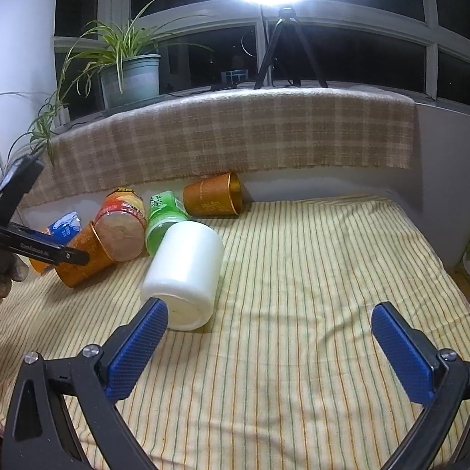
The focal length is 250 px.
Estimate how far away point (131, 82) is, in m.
0.39
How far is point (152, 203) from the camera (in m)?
0.34
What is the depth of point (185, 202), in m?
0.38
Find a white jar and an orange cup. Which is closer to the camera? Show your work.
White jar: pixel (184, 270), depth ≈ 20.6 cm
Orange cup: pixel (211, 197), depth ≈ 37.2 cm
Depths: 20.6 < 37.2
Closer to the camera: white jar
